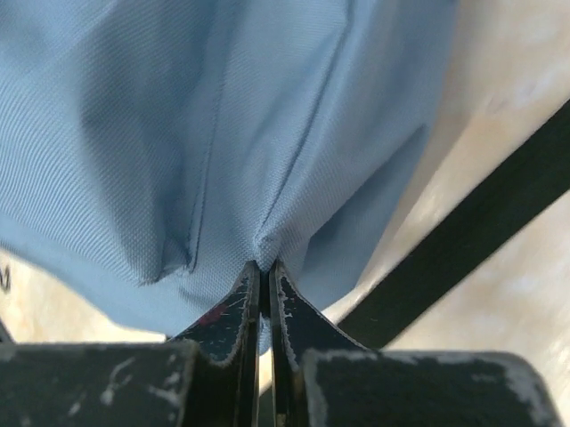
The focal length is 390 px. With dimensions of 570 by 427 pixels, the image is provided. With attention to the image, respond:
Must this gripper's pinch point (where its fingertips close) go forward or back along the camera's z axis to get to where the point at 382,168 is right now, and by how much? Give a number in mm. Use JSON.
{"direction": "forward", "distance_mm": 26}

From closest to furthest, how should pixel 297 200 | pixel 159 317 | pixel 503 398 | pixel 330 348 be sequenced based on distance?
pixel 503 398
pixel 330 348
pixel 297 200
pixel 159 317

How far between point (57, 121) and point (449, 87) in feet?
0.524

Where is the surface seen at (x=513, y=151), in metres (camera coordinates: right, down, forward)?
(0.097, -0.026, 0.164)

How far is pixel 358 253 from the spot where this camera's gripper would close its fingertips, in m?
0.060

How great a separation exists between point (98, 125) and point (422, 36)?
12.9cm

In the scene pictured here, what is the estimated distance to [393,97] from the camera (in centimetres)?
15.5

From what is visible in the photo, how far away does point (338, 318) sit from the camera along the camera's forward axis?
0.208 m

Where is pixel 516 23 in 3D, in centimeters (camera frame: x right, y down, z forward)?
(9.6, -7.9, 16.1)

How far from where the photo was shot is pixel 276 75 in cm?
14.9

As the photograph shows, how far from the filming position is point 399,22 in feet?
0.491

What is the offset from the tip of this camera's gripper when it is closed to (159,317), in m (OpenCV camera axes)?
(-0.051, 0.026, 0.026)

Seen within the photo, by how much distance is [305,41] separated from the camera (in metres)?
0.145

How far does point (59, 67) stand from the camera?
124 mm

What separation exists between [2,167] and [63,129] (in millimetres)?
29

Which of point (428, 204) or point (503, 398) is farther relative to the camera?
point (428, 204)

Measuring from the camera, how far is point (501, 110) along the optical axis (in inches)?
6.51

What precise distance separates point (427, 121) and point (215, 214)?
10.0cm

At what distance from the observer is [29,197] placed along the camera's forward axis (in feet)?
0.434

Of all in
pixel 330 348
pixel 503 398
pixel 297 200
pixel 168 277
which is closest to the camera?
pixel 503 398

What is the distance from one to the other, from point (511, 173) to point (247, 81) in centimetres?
11.8

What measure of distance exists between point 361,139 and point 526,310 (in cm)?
10.3

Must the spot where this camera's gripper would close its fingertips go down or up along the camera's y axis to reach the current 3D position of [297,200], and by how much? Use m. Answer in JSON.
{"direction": "up", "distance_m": 0.026}

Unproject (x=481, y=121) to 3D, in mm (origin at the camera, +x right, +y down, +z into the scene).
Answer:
(86, -40, 170)

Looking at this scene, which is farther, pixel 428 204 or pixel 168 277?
pixel 428 204

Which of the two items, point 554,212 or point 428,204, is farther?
point 428,204

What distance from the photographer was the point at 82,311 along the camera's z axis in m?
0.328
